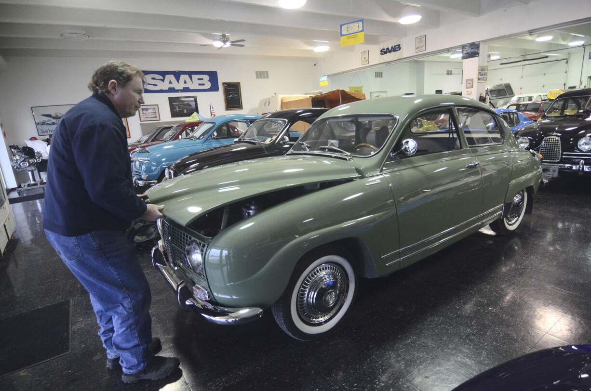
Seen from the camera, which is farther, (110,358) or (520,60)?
(520,60)

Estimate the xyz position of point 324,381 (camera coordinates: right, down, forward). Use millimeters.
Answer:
(181, 1173, 2068)

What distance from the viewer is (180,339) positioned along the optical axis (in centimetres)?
259

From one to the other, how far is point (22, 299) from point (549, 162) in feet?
26.4

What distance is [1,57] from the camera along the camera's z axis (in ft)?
37.3

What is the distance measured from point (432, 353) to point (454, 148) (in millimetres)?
1955

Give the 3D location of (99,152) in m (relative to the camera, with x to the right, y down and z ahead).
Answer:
(-1.02, -0.22, 1.71)

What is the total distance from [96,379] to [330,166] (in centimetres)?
226

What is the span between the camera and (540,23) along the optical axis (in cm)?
969

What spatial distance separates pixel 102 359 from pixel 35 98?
15400 mm

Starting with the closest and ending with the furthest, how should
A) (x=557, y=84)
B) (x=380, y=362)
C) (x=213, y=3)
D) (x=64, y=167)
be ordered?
(x=64, y=167), (x=380, y=362), (x=213, y=3), (x=557, y=84)

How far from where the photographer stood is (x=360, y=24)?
939cm

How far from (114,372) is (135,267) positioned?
867 mm

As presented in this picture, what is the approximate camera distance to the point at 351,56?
16828mm

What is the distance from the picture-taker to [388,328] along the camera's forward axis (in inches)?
99.8

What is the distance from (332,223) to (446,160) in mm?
1463

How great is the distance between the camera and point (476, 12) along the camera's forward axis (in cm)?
1080

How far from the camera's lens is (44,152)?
11.7 m

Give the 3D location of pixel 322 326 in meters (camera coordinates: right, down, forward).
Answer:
(0.20, 0.98, 2.47)

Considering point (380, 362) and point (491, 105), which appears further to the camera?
point (491, 105)

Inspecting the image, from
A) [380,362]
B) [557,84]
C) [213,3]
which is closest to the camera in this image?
[380,362]

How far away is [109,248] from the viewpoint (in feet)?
6.38

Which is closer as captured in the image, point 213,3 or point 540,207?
point 540,207
